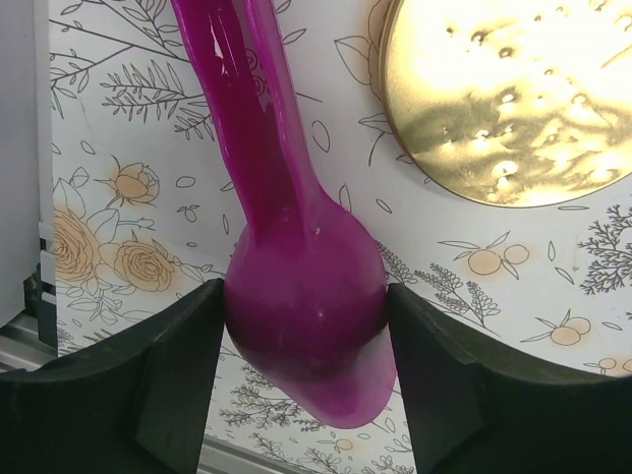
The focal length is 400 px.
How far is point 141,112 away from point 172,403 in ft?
0.326

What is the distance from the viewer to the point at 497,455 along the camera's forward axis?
0.065 m

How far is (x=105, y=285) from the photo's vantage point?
0.598 feet

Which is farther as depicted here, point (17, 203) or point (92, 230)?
point (17, 203)

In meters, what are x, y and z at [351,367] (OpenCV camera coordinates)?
(0.012, 0.044, 0.134)

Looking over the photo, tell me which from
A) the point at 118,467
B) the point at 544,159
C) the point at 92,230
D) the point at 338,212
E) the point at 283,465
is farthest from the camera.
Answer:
the point at 283,465

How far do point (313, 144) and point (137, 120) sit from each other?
0.064 m

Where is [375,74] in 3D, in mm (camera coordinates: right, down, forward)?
(18, -49, 122)

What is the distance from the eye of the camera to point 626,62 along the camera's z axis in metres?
0.100

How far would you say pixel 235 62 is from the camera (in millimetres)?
115

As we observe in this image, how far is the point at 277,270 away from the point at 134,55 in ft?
0.279

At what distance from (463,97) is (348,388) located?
100mm

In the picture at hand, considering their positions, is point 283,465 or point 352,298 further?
point 283,465

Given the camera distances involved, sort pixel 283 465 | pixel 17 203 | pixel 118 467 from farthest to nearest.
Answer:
pixel 283 465 → pixel 17 203 → pixel 118 467

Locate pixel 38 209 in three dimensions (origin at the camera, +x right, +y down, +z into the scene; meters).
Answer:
(-0.155, -0.016, 0.218)

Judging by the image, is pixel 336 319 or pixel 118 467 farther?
pixel 336 319

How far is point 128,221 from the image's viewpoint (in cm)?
16.3

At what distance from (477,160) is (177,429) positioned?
4.27 inches

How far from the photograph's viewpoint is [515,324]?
15.7 cm

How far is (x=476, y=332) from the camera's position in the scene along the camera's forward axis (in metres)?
0.096

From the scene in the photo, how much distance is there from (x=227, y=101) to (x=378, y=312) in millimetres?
83

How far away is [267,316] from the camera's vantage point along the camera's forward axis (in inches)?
4.91

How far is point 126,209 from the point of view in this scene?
16.0cm
